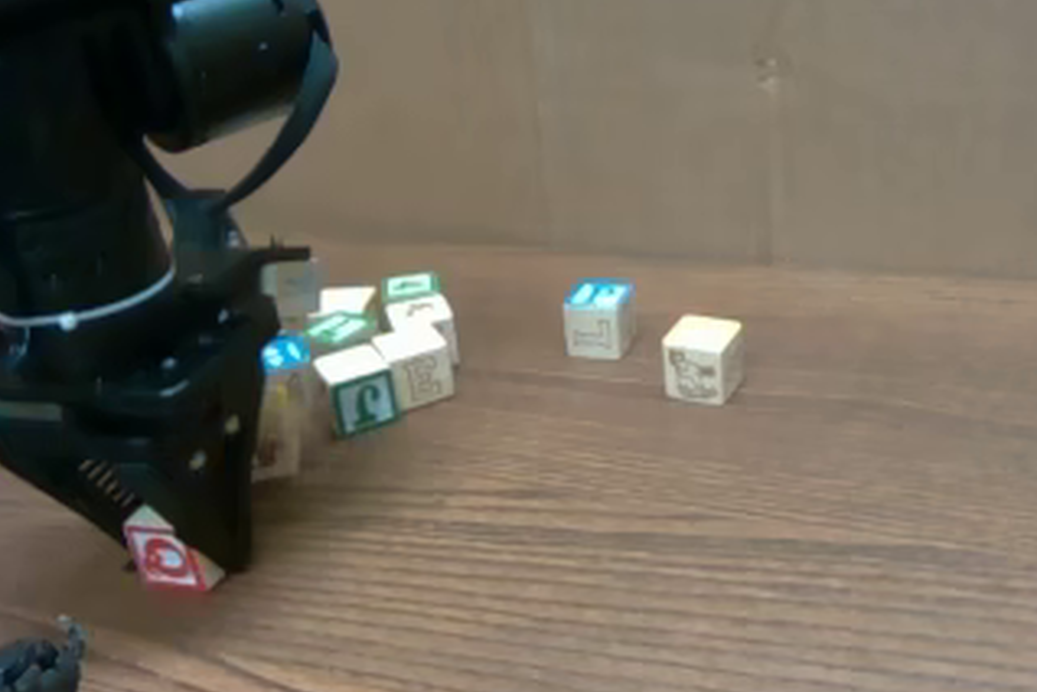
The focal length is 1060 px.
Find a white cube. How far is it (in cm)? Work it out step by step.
Location: (702, 344)
Endpoints: (702, 318), (702, 403)
Apparent size = 403 - 318 = 85 px
Actual size ≈ 4.0 cm
Distance = focal length · actual size / apparent size = 1060 · 4.0 / 85 = 49.9 cm
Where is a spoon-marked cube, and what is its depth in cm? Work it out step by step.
Location: (357, 380)
Endpoints: (347, 351), (371, 429)
Apparent size = √((371 - 347)² + (429 - 351)²) = 82 px
Actual size ≈ 3.9 cm
Distance = focal length · actual size / apparent size = 1060 · 3.9 / 82 = 50.4 cm
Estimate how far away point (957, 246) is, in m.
0.605
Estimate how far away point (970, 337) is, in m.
0.543
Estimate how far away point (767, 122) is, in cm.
61.5
